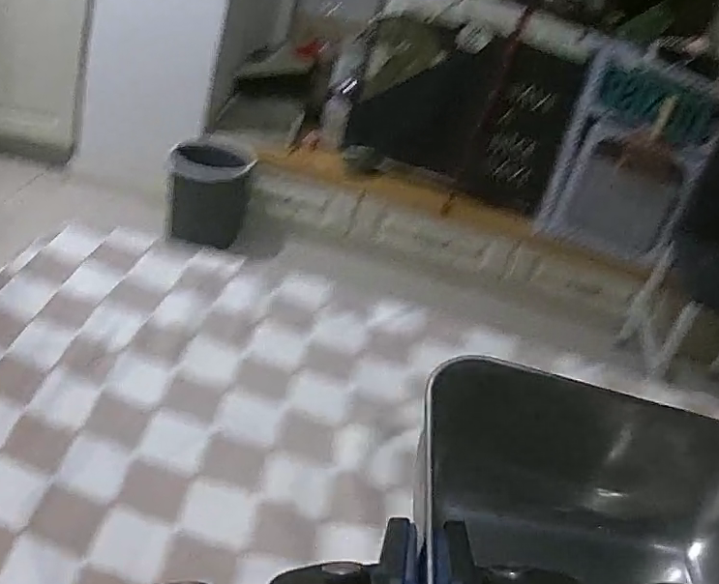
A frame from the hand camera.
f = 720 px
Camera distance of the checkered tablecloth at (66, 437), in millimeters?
around 402 mm
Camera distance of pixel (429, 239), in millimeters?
around 2156 mm
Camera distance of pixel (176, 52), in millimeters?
around 1993 mm
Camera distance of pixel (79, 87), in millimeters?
around 2117 mm
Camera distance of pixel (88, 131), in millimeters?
around 2164 mm
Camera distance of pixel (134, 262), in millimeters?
around 571 mm
